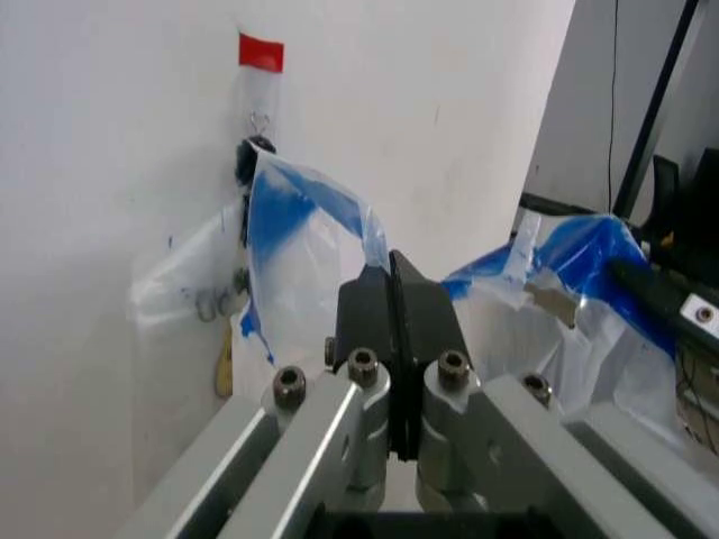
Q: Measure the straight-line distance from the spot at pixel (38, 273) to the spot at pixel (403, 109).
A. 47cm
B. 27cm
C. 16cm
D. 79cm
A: A
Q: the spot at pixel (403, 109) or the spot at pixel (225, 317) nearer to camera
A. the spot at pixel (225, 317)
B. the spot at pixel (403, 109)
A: A
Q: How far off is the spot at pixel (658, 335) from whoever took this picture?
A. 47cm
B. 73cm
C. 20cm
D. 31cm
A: C
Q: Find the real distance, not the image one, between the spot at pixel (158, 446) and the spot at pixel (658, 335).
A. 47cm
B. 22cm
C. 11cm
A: A
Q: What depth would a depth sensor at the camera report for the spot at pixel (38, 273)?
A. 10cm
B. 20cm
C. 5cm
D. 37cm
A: D
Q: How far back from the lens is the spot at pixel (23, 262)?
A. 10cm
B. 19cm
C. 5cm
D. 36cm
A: D
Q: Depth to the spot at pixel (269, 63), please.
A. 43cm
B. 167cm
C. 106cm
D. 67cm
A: A
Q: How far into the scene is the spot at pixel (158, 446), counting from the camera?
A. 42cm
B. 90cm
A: A
